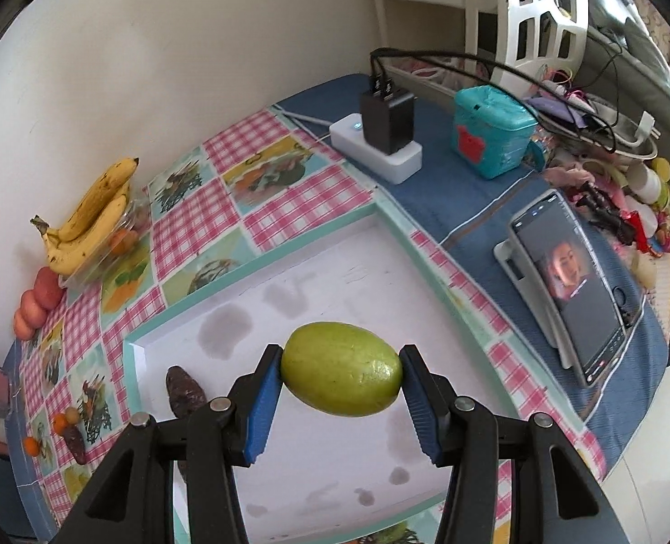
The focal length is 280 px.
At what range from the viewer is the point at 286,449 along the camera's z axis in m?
0.183

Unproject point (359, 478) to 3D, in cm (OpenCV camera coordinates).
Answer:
(1.8, 15.2, 16.4)

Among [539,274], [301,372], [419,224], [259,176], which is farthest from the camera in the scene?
[259,176]

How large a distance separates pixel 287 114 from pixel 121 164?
265mm

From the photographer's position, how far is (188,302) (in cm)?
23.6

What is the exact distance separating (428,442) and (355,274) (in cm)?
18.1

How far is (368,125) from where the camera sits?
258 millimetres

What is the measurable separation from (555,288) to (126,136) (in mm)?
588

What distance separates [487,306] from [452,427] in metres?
0.171

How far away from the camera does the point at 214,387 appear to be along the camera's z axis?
0.216 m

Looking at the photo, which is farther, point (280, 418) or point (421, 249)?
point (421, 249)

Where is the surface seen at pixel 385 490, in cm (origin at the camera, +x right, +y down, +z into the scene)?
(3.7, 16.0, 15.6)

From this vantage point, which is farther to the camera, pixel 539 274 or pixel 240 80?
pixel 240 80

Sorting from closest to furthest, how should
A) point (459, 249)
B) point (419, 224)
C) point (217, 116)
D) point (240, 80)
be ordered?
point (459, 249)
point (419, 224)
point (240, 80)
point (217, 116)

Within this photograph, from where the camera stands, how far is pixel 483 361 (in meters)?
0.171

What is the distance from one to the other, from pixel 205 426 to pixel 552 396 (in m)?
0.242

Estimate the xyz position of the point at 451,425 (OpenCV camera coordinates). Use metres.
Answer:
(0.034, 0.045, 0.068)

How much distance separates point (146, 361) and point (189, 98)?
15.75 inches

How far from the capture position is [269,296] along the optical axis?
24.9 centimetres

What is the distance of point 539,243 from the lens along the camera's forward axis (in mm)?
171

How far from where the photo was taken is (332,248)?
0.853 ft

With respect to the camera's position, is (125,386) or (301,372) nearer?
(301,372)

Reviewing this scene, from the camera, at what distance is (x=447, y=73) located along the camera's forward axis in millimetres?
363
